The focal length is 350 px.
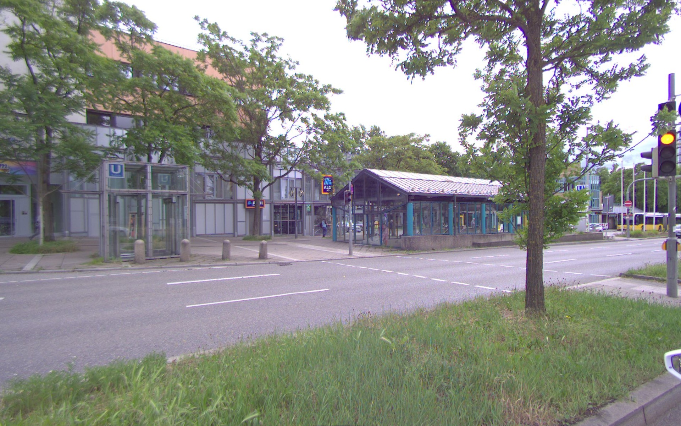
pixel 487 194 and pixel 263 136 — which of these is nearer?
pixel 487 194

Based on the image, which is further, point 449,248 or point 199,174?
point 199,174

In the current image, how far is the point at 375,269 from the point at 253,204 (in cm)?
1722

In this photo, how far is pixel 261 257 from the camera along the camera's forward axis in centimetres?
1380

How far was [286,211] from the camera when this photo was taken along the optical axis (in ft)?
106

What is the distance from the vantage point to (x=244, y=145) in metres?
24.8

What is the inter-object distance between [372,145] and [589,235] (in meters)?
20.1

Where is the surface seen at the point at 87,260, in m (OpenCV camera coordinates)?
(-8.64, 1.45, 11.79)

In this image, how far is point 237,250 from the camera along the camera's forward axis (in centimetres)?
1590

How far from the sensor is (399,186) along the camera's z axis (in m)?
19.1

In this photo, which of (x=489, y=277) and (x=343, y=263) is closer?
(x=489, y=277)

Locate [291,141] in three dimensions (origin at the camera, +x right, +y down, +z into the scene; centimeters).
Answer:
(-415, -573, 2805)

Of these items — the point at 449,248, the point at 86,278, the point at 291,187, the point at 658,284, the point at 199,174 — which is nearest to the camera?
the point at 658,284

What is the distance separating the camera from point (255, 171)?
76.0 feet

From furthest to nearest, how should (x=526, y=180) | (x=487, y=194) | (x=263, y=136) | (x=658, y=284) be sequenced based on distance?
(x=263, y=136), (x=658, y=284), (x=487, y=194), (x=526, y=180)

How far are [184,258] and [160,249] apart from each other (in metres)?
3.72

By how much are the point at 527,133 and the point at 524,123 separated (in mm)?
182

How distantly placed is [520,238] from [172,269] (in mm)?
10046

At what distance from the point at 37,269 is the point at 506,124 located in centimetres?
1326

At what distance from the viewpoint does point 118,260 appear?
12.2 m

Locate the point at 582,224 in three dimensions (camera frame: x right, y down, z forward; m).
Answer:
(22.22, 0.79, 32.34)

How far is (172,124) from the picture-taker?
49.5 feet

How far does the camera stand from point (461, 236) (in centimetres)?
2136
